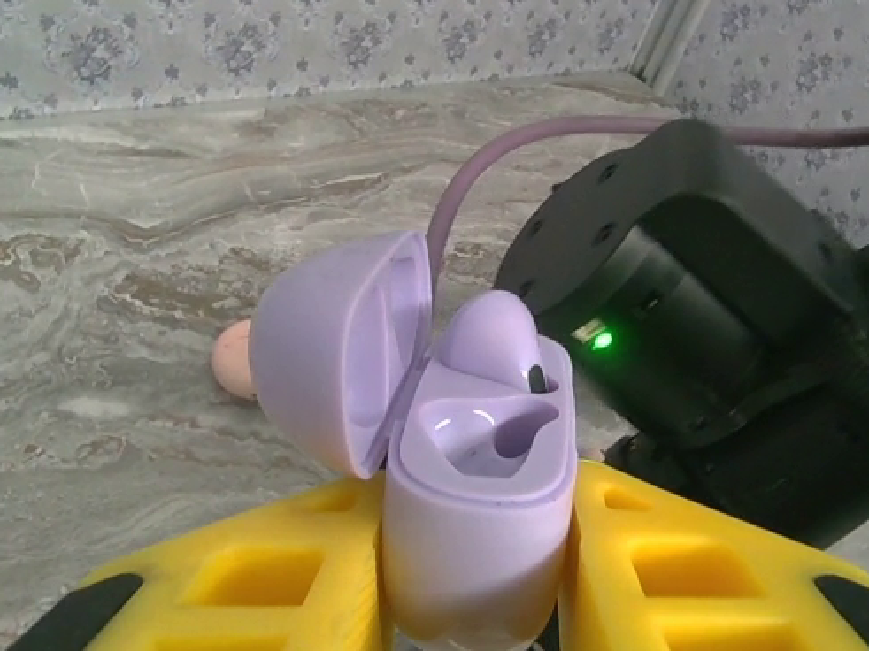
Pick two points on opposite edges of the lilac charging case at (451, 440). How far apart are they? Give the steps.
Physical span ≈ 4.6 cm
Opposite edges: (333, 250), (553, 603)
Apparent span = √((553 − 333)² + (603 − 250)²) = 416 px
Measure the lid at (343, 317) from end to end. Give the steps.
Physical span ≈ 2.7 cm
Opposite edges: (297, 444), (374, 237)
Apparent span = √((374 − 297)² + (444 − 237)²) = 221 px
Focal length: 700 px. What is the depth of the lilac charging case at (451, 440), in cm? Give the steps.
Depth = focal length × physical span / apparent span = 700 × 4.6 / 416 = 7.7 cm
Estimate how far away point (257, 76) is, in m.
0.62
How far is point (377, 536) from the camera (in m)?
0.07
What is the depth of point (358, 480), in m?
0.08
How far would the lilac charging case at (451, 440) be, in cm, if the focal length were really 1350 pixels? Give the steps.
Depth = focal length × physical span / apparent span = 1350 × 4.6 / 416 = 14.9 cm
